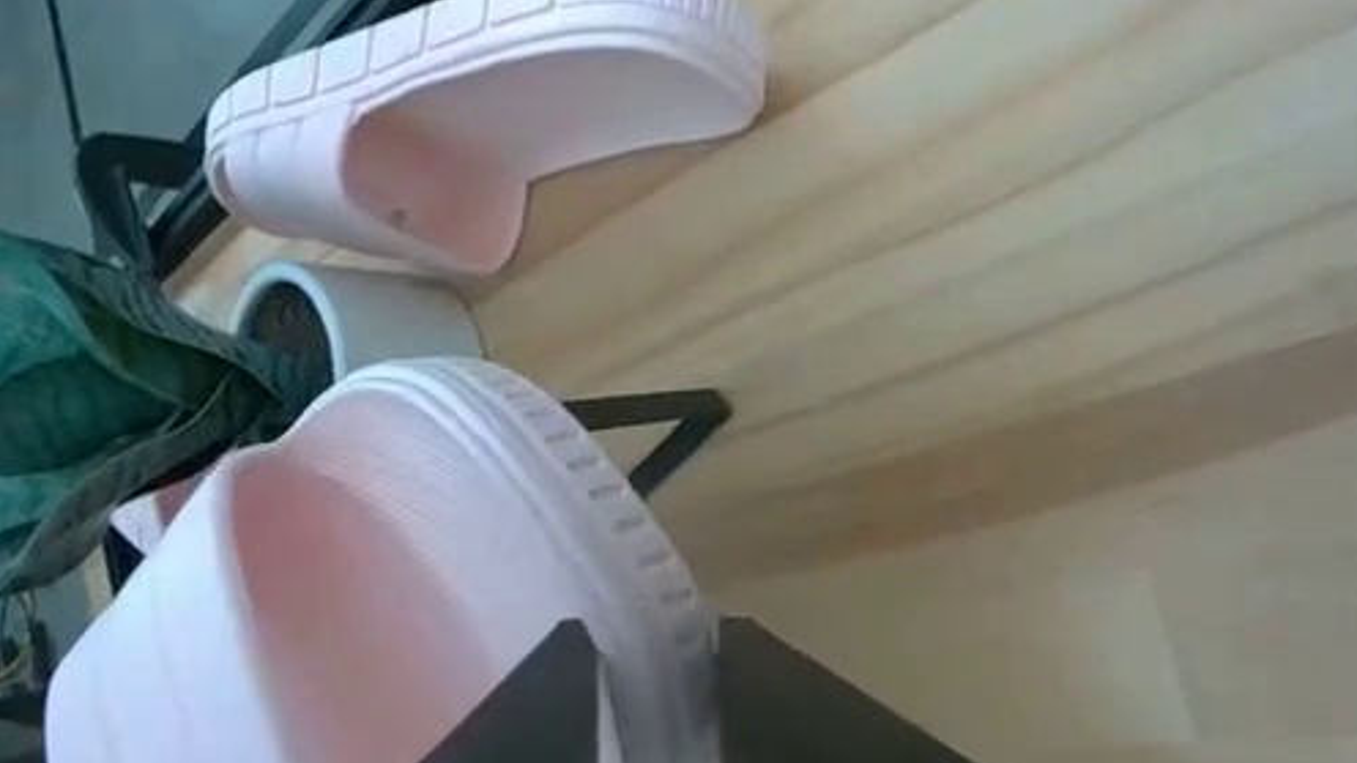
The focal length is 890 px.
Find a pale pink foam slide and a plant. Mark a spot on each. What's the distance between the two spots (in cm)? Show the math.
Pale pink foam slide: at (384, 138), depth ≈ 30.2 cm
Plant: at (99, 395), depth ≈ 30.7 cm
Difference in the image plane ≈ 13.3 cm
Depth difference = 30.7 − 30.2 = 0.5 cm
Straight-line distance = √(difference in the image plane² + depth difference²) = √(13.3² + 0.5²) = 13.3 cm
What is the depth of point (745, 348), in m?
0.307
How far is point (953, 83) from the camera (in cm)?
25.2
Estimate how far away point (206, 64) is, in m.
2.241
